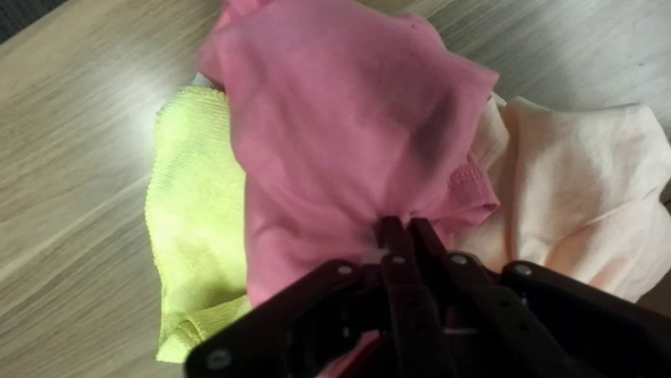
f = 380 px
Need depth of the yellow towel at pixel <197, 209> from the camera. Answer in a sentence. Looking through the camera, the yellow towel at pixel <197, 209> is about 20.6 cm away.
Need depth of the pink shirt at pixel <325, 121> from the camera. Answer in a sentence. Looking through the camera, the pink shirt at pixel <325, 121> is about 17.0 cm away.
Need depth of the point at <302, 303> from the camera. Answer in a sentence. Looking through the camera, the point at <302, 303> is about 10.3 cm away.
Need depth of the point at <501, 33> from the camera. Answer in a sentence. Looking through the camera, the point at <501, 33> is about 25.7 cm away.
